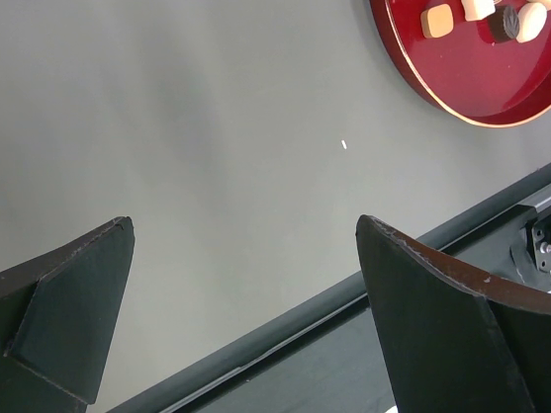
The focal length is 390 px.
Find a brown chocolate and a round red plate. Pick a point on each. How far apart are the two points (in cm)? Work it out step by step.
Brown chocolate: pixel (504, 22), depth ≈ 35.8 cm
Round red plate: pixel (490, 84), depth ≈ 38.3 cm
Offset in the image plane ≈ 5.3 cm
Depth offset = 38.3 - 35.8 = 2.5 cm
Straight-line distance = √(offset in the image plane² + depth offset²) = √(5.3² + 2.5²) = 5.9 cm
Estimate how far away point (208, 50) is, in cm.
27.6
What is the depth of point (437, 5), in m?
0.344
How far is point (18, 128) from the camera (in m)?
0.239
